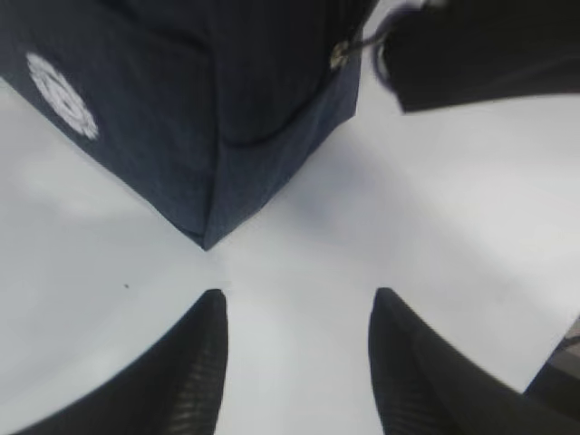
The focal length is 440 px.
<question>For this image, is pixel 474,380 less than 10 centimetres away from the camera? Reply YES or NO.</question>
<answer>YES</answer>
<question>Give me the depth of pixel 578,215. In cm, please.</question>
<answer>25.2 centimetres</answer>
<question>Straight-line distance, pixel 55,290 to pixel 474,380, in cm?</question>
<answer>20.9 centimetres</answer>
